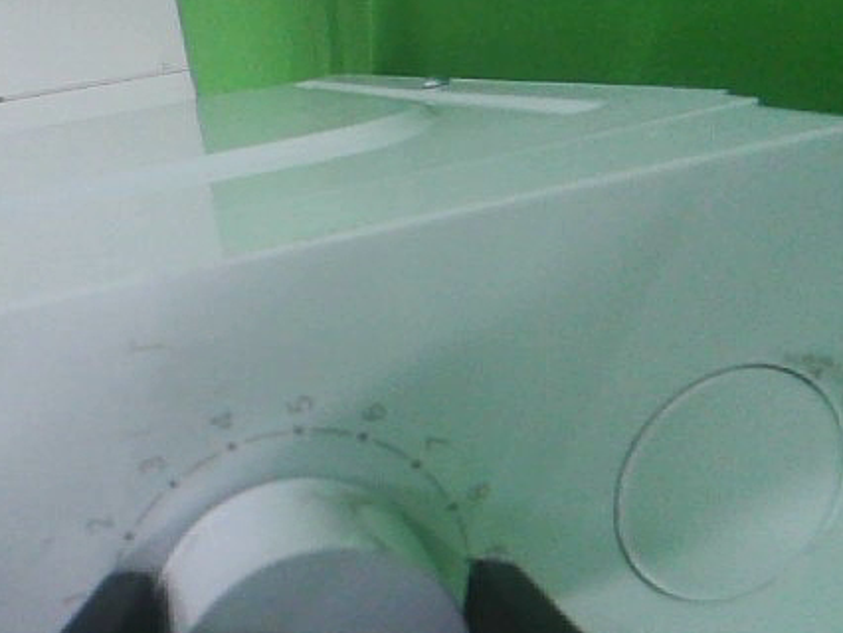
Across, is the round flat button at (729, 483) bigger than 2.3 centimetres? Yes.
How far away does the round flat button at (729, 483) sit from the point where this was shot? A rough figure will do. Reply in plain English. The range from the camera to the round flat button at (729, 483) is 5 inches.
